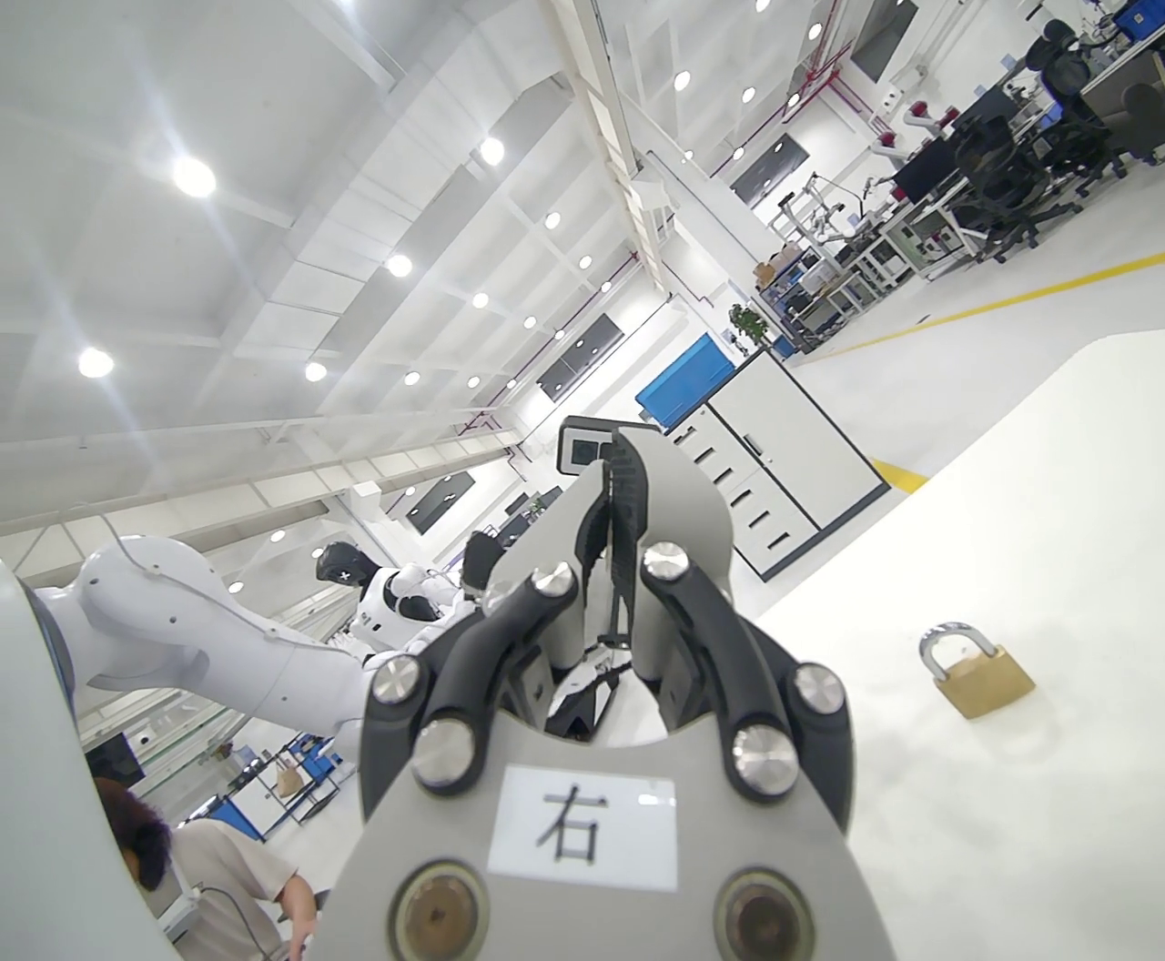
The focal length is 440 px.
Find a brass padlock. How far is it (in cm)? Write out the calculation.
Position in the image: (985, 682)
Edge pixels: (943, 693), (997, 645)
Size in the image = √((997 - 943)² + (693 - 645)²) = 72 px
Real size ≈ 4.2 cm
Distance = focal length × real size / size in the image = 440 × 4.2 / 72 = 25.7 cm
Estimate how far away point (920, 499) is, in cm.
47.4
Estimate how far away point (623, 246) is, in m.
7.046
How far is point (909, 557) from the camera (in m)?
0.415
